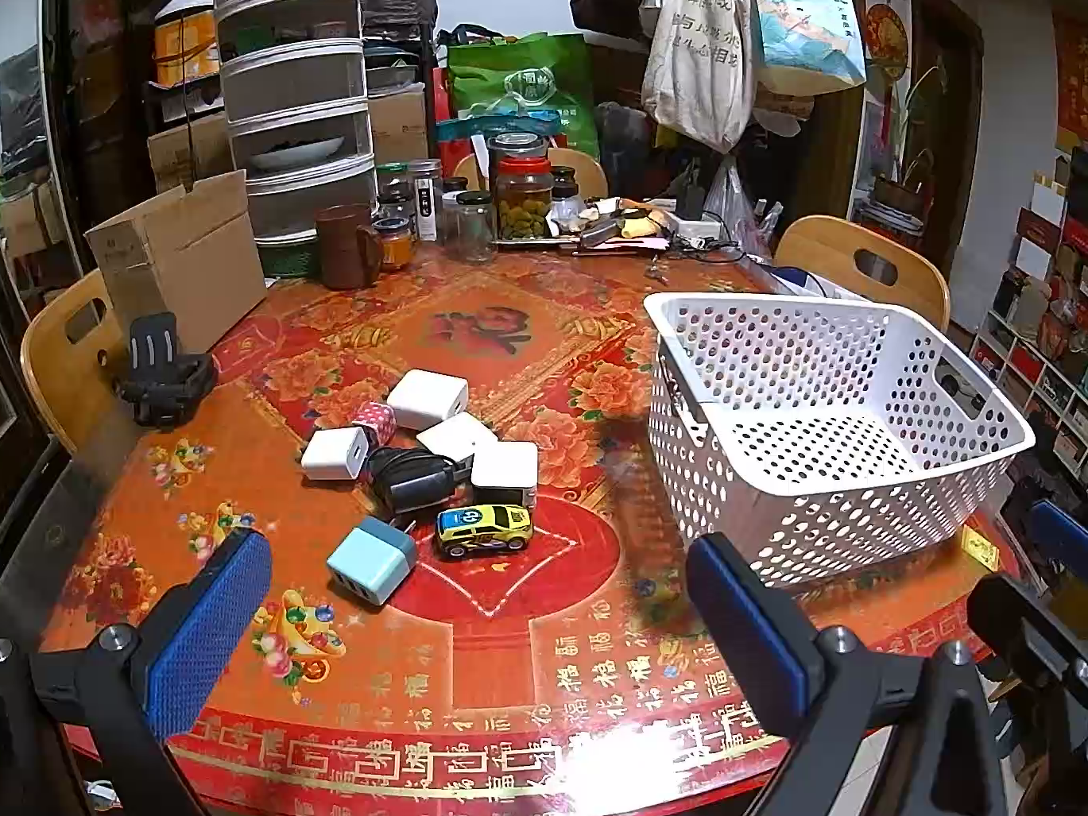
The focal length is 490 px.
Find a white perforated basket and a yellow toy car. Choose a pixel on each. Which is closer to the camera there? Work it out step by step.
White perforated basket: at (807, 433), depth ≈ 37.6 cm
Yellow toy car: at (481, 527), depth ≈ 30.9 cm
Depths: 30.9 < 37.6
Closer to the camera: yellow toy car
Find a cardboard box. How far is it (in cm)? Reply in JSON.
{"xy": [180, 254], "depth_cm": 49.3}
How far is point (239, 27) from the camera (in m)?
0.533
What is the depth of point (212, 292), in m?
0.563
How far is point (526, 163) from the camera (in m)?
0.741
